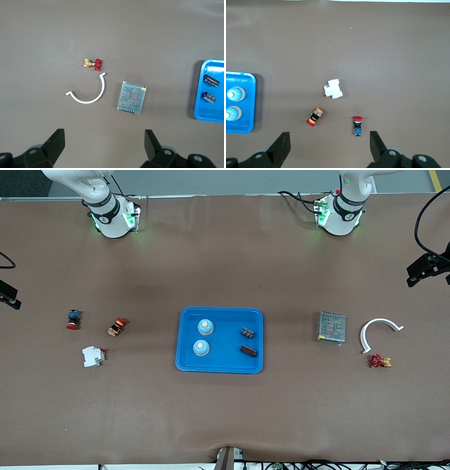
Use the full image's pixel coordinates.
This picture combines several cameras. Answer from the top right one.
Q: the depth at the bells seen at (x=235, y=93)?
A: 0.557 metres.
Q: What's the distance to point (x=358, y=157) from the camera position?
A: 0.604 metres.
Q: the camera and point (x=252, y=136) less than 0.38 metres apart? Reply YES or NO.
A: NO.
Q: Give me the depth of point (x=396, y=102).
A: 0.593 metres.
